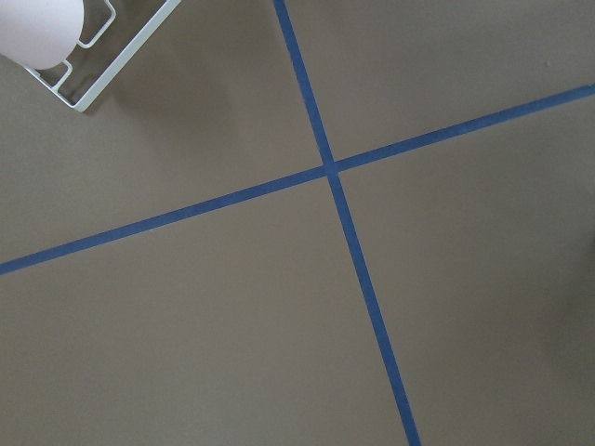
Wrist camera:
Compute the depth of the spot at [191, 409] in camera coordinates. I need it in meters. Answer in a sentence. The depth of the spot at [191, 409] is 0.379m.
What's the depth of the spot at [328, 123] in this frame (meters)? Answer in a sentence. In camera coordinates, the spot at [328, 123] has a depth of 0.383m.
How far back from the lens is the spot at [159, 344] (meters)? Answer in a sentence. Measured from the camera, the spot at [159, 344] is 0.383m away.
